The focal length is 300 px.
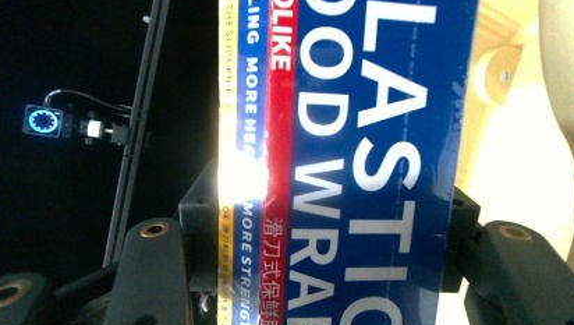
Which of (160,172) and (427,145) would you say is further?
(160,172)

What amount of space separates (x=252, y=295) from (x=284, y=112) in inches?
1.75

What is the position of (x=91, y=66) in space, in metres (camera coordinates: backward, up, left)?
(-0.742, 0.239, 0.486)

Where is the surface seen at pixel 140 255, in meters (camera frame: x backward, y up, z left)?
(-0.065, -0.020, 0.032)

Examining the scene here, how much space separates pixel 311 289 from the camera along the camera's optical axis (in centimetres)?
7.3

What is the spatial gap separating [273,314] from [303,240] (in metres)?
0.020

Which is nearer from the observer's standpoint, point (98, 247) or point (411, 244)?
point (411, 244)

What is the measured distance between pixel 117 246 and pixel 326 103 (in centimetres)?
88.5

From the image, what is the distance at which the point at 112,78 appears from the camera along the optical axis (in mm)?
761

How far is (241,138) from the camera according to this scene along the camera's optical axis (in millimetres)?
68

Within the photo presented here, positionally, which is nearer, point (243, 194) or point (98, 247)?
point (243, 194)

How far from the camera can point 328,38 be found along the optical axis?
0.064 meters

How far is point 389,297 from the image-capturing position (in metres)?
0.075

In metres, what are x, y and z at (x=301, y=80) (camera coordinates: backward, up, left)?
(-0.065, 0.018, -0.003)

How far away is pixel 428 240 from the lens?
0.240 feet

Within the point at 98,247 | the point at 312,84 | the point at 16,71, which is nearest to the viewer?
the point at 312,84

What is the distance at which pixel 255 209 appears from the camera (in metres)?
0.070

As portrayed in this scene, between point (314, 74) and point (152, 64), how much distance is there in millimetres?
819

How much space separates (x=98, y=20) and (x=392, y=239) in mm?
900

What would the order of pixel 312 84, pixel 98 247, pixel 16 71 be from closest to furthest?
pixel 312 84 < pixel 16 71 < pixel 98 247

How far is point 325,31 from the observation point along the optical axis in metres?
0.064

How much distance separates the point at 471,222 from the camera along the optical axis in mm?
79

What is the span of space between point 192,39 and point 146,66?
0.141 metres
